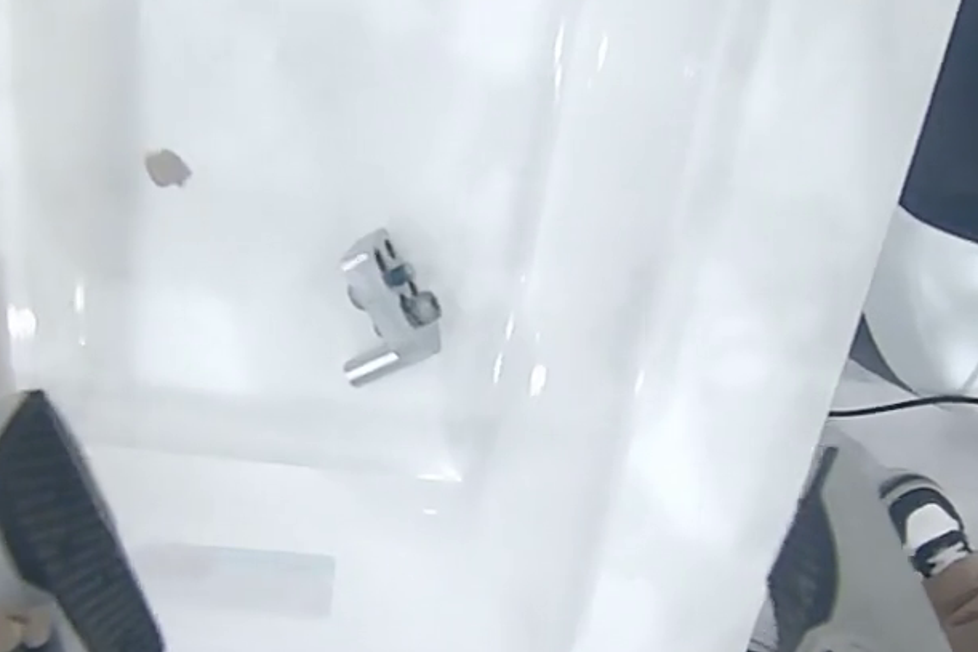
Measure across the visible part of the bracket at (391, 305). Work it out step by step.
Real size ≈ 4.4 cm
Edge pixels: (390, 239), (392, 372)
Apparent size = sqrt((392 - 390)^2 + (372 - 239)^2) = 133 px
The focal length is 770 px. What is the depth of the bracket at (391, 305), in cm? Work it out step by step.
Distance from the camera = focal length * real size / apparent size = 770 * 4.4 / 133 = 25.5 cm
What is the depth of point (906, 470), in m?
1.02
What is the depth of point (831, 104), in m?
0.24
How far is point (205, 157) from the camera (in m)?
0.24
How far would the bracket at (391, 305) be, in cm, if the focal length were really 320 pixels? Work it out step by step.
Distance from the camera = focal length * real size / apparent size = 320 * 4.4 / 133 = 10.6 cm
